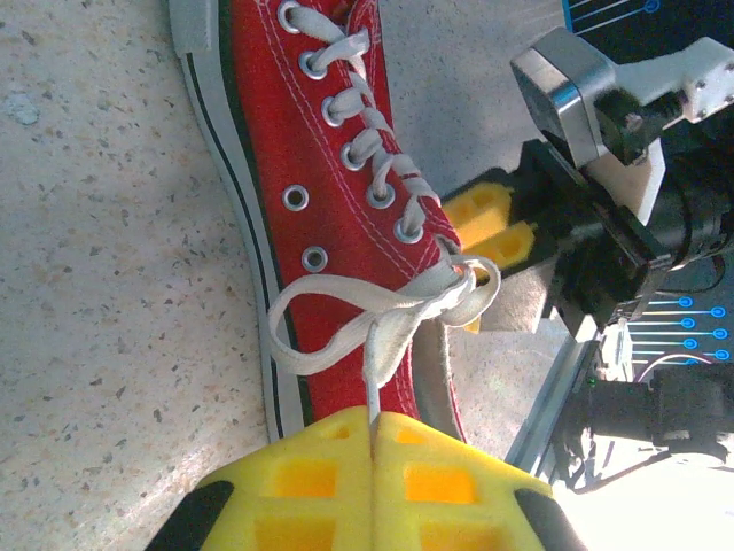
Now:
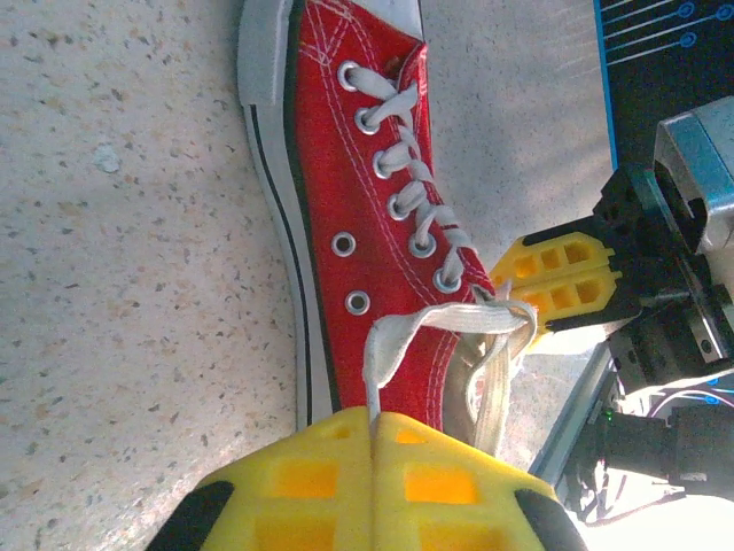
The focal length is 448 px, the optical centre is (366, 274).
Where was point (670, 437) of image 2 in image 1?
[653, 399]
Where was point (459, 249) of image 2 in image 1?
[420, 198]
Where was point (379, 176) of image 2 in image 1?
[329, 123]
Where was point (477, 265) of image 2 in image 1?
[440, 214]
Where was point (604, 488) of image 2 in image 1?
[592, 457]
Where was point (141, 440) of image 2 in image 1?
[83, 416]
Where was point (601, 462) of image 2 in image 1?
[587, 429]
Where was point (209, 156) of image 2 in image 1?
[145, 111]
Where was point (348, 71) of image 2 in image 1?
[288, 11]
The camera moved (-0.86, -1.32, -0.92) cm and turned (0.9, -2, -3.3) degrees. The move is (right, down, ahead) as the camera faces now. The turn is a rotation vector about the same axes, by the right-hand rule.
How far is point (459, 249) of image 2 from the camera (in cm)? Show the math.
Same point in image 1: (420, 198)
Lens distortion: small
Corrected for the turn = (420, 198) rotated by (-0.9, 2, 3.3) degrees = (440, 209)
Shift in y = 209 - 249 = -40 px
Pixels from centre = 209 - 274 = -65 px
Depth = (focal length * move down - pixels from centre * move ahead) / shift = (448 * (-1.32) - (-65) * (-0.92)) / (-40) = (-591.36 - 59.8) / (-40) = -651.16 / (-40) = 16.3 cm
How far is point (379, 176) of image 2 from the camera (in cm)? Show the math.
Same point in image 1: (329, 123)
Lens distortion: small
Corrected for the turn = (329, 123) rotated by (-0.9, 2, 3.3) degrees = (353, 130)
Shift in y = 130 - 176 = -46 px
Pixels from centre = 130 - 274 = -144 px
Depth = (focal length * move down - pixels from centre * move ahead) / shift = (448 * (-1.32) - (-144) * (-0.92)) / (-46) = (-591.36 - 132.48) / (-46) = -723.84 / (-46) = 15.7 cm
